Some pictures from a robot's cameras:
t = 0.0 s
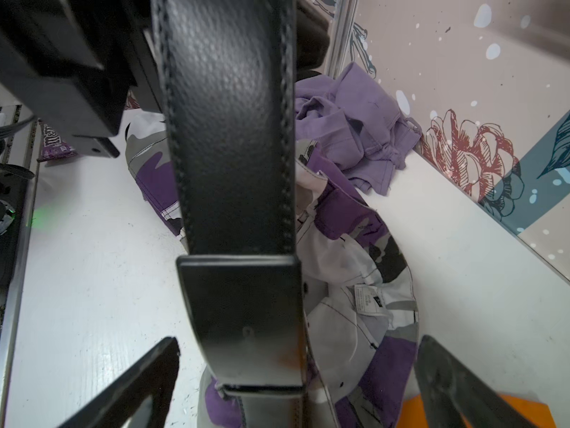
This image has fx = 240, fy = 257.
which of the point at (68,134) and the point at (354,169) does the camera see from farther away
The point at (354,169)
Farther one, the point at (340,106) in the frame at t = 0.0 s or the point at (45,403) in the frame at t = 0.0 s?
The point at (340,106) in the frame at t = 0.0 s
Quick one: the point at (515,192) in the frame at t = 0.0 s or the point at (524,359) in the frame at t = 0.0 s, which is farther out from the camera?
The point at (515,192) in the frame at t = 0.0 s
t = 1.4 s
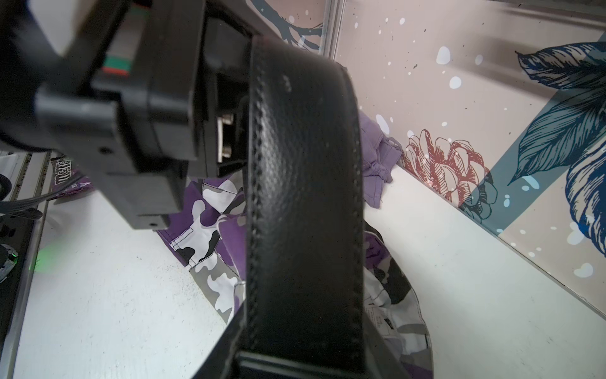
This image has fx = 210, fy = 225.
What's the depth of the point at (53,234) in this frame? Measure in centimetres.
33.4 cm
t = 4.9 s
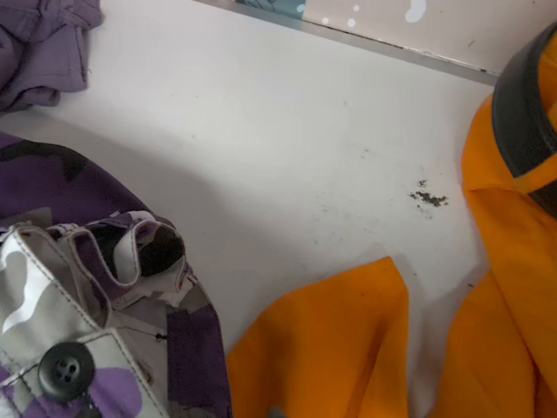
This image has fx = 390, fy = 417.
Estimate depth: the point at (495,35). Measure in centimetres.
44.9 cm
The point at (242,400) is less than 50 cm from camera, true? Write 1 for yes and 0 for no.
1
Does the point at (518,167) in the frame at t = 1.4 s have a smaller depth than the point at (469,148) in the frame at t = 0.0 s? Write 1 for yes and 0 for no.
1
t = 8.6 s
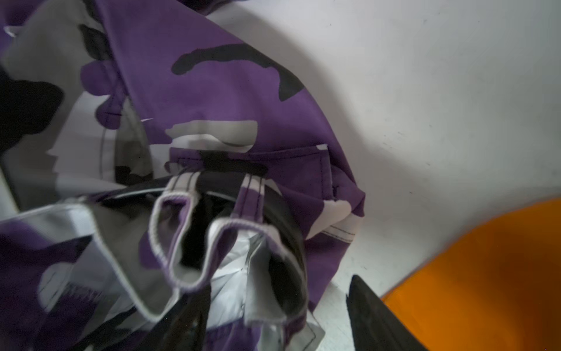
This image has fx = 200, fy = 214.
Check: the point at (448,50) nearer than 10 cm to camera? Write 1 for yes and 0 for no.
0
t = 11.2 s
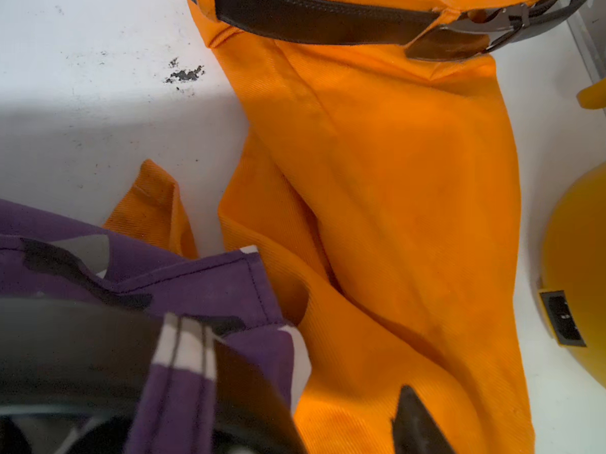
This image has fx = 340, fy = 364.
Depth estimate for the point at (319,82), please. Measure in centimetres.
22.3 cm
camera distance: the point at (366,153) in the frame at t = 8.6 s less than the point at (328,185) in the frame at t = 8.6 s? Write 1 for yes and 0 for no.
0
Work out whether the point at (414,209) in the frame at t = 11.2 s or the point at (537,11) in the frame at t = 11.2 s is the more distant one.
The point at (537,11) in the frame at t = 11.2 s
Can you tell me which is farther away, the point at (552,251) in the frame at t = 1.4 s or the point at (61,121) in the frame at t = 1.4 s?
The point at (552,251) in the frame at t = 1.4 s
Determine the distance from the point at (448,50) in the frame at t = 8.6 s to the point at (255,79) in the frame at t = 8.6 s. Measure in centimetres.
18.1 cm
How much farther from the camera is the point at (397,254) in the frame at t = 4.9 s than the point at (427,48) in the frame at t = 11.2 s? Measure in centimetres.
11.8 cm
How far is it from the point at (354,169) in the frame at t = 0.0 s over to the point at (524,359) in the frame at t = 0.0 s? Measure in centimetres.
35.0 cm
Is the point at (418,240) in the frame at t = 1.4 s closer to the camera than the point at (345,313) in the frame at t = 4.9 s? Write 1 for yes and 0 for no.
0
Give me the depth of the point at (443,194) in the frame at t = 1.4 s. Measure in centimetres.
53.8 cm
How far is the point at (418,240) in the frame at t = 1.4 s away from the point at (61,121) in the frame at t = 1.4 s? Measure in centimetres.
46.6 cm
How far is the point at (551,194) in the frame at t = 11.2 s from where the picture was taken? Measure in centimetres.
24.1 cm
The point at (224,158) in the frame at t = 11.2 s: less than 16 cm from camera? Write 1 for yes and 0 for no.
0
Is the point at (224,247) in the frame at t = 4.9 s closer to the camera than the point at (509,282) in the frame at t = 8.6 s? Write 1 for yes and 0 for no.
0
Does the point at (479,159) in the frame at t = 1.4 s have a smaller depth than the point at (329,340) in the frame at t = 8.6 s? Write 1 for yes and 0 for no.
0
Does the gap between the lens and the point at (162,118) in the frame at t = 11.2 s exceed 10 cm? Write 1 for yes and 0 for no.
1
